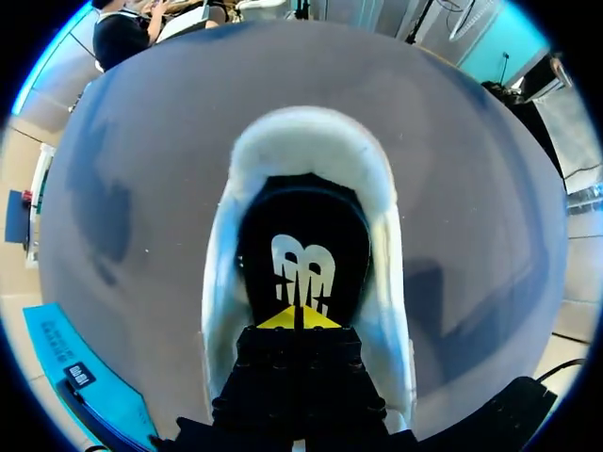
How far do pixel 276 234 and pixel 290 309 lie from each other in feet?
0.14

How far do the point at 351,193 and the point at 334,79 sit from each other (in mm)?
188

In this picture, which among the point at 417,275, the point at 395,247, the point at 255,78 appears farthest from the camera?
the point at 255,78

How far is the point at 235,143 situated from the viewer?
169mm

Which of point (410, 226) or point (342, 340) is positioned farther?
point (410, 226)

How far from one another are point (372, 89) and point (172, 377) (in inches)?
15.89

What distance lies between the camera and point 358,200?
2.73 inches

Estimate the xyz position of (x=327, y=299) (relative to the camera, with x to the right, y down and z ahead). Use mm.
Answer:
(14, 35, 97)

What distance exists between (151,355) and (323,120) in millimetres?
278

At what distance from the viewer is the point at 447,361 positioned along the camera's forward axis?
0.473 ft

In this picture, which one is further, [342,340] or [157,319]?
[157,319]

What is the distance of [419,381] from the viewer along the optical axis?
5.65 inches

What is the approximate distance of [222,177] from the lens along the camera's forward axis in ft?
0.55

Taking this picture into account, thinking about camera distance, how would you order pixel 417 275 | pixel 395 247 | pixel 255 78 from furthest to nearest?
pixel 255 78 → pixel 417 275 → pixel 395 247

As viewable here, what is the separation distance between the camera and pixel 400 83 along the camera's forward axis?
0.563ft

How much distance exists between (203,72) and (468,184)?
0.36 meters

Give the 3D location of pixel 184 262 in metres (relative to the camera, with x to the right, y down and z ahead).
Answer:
(-0.107, 0.029, 0.161)

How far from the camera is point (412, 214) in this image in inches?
6.26

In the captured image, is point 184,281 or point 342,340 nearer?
point 342,340

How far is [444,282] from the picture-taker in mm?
153

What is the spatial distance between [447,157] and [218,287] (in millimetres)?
237

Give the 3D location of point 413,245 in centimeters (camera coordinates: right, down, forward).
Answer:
(10.1, 1.3, 15.7)

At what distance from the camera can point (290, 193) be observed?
73mm
